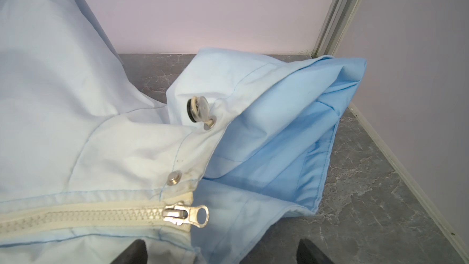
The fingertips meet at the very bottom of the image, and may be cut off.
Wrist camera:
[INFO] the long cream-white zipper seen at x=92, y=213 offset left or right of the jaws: Left 7.4 centimeters
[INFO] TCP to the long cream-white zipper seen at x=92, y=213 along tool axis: 1.5 centimeters
